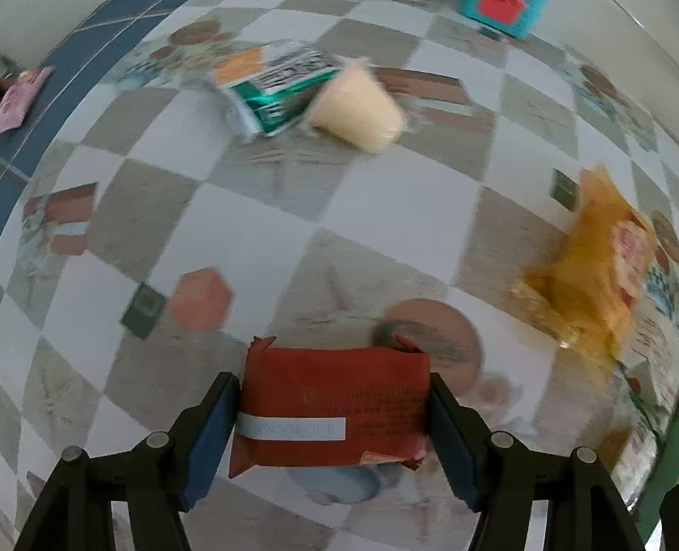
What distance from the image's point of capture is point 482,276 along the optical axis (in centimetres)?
13.6

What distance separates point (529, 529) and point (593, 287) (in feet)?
0.418

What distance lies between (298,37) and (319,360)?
220 mm

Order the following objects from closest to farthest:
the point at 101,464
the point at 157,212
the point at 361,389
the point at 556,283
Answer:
the point at 101,464
the point at 361,389
the point at 556,283
the point at 157,212

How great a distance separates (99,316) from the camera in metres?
0.128

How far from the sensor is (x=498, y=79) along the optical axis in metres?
0.175

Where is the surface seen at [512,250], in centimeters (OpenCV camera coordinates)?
(8.6, -1.4, 14.0)

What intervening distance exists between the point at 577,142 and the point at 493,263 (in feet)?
0.445

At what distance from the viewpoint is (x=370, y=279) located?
135 millimetres

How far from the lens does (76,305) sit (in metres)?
0.128

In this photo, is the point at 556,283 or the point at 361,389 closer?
the point at 361,389

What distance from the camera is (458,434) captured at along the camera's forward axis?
74 mm

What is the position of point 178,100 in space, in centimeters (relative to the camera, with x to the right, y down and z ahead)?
(-10.3, -11.7, 16.5)

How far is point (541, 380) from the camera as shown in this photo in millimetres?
123

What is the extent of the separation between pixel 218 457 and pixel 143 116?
0.206m

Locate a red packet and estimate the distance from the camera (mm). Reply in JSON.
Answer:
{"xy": [333, 400], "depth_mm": 94}

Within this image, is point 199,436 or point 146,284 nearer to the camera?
point 199,436

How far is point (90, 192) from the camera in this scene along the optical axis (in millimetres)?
147
